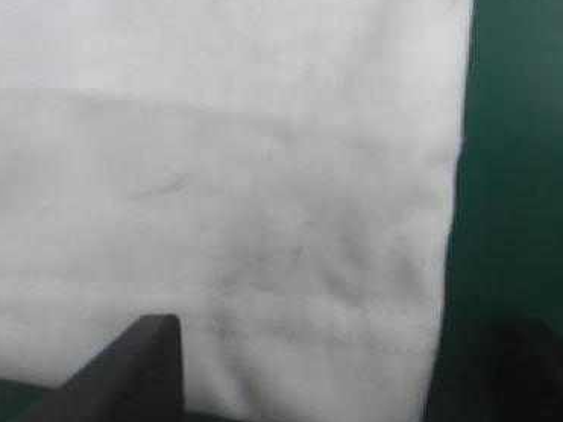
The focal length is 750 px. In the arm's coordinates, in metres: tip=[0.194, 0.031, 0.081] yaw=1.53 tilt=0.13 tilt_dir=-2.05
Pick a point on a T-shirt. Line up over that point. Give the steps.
T-shirt: pixel (154, 73)
Where the gripper would land: (345, 348)
Error right in the image: about -0.032 m
Error up in the image: about 0.046 m
Image right, in the arm's axes = (cos(yaw), sin(yaw)) = (cos(1.53), sin(1.53)) = (0.041, 0.999)
Image up, in the arm's axes = (-sin(yaw), cos(yaw)) = (-0.999, 0.041)
Move = error right * image right + error up * image up = -0.032 * (0.041, 0.999) + 0.046 * (-0.999, 0.041) = (-0.047, -0.030) m
Target = tip + move = (0.194, 0.031) + (-0.047, -0.030) = (0.147, 0.001) m
Length of the move = sqrt((-0.047)^2 + (-0.030)^2) = 0.056 m
Lined up before the move (within 0.02 m)? 0.056 >= 0.02, so no
